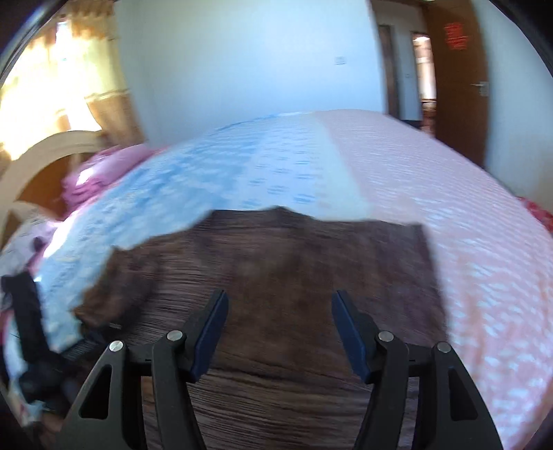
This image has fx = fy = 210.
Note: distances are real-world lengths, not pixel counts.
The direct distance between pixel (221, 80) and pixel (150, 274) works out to 221.1 centimetres.
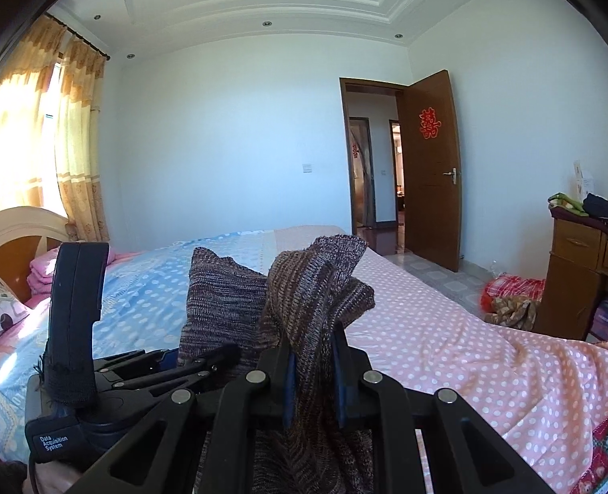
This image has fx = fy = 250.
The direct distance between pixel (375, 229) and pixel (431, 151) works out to 220.2 centimetres.
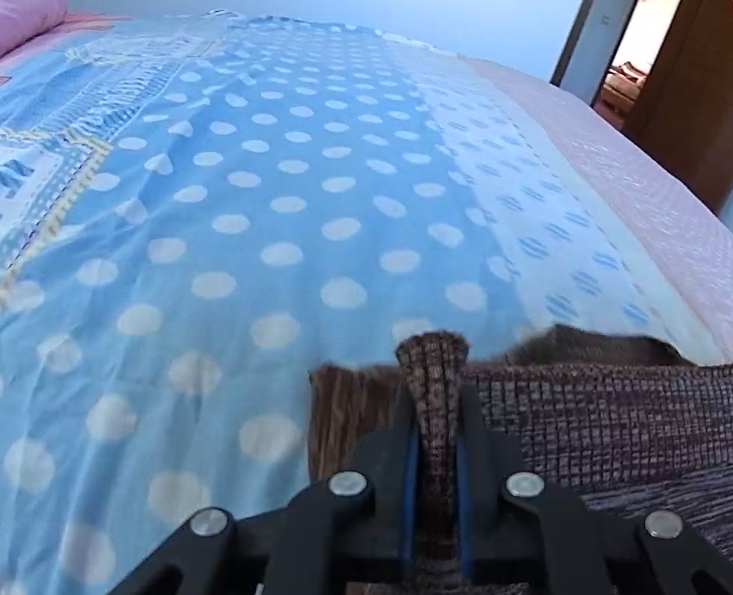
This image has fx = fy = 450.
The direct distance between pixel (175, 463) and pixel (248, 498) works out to 4.0 centimetres.
